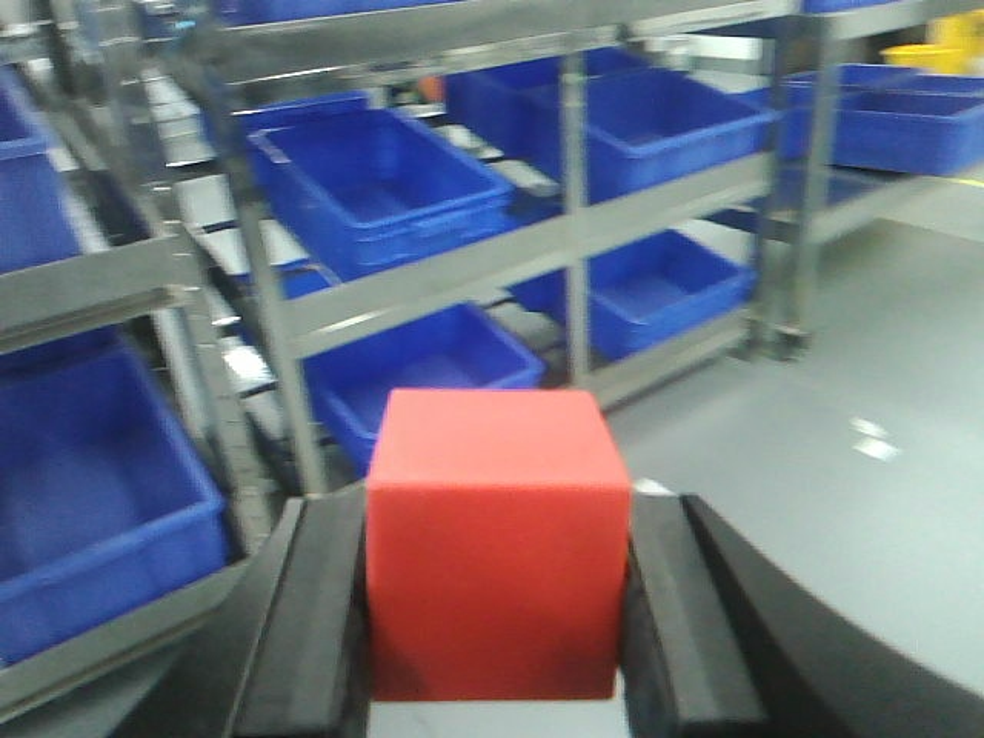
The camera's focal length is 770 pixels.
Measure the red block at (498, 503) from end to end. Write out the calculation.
Physical size ≈ 4.3 cm
Edge pixels: (498, 391), (498, 700)
Size in the image = 700 - 391 = 309 px
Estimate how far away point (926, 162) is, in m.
1.963
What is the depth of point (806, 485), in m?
1.596
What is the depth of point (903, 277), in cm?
242.4
